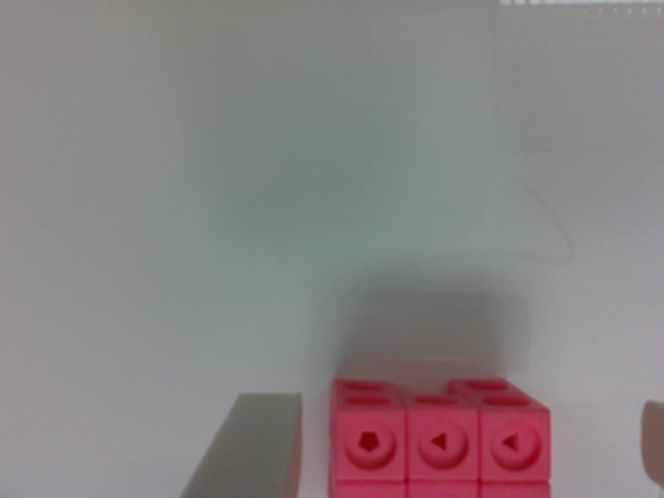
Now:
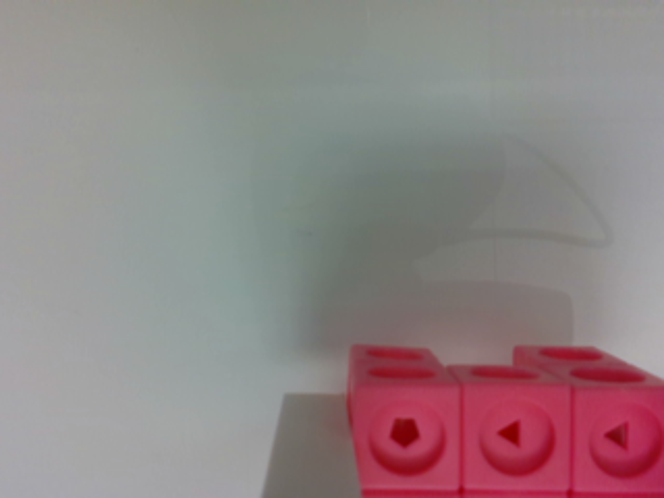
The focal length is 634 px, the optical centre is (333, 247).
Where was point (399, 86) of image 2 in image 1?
[374, 192]
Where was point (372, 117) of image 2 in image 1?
[354, 215]
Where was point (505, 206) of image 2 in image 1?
[454, 282]
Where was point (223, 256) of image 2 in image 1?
[242, 320]
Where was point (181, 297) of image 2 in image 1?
[211, 351]
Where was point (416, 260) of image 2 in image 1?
[387, 322]
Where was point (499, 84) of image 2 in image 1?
[448, 190]
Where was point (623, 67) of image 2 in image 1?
[542, 177]
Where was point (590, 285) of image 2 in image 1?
[519, 341]
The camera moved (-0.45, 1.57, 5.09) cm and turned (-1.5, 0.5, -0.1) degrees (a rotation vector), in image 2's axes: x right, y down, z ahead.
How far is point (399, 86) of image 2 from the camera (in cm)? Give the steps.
In image 1: (374, 192)
Lens distortion: small
Without the rotation = (374, 192) rotated by (1.5, -0.5, 0.1) degrees = (369, 175)
Disparity in y = 175 - 86 = 89 px
Pixels from centre = 175 - 247 = -72 px
Depth = (focal length * move down - pixels from centre * move ahead) / disparity = (634 * 1.57 - (-72) * 5.09) / 89 = (995.38 - (-366.48)) / 89 = 1361.86 / 89 = 15.3 cm
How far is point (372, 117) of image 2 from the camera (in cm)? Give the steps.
In image 1: (354, 215)
Lens distortion: small
Without the rotation = (354, 215) rotated by (1.5, -0.5, 0.1) degrees = (349, 198)
Disparity in y = 198 - 117 = 81 px
Pixels from centre = 198 - 247 = -49 px
Depth = (focal length * move down - pixels from centre * move ahead) / disparity = (634 * 1.57 - (-49) * 5.09) / 81 = (995.38 - (-249.41)) / 81 = 1244.79 / 81 = 15.4 cm
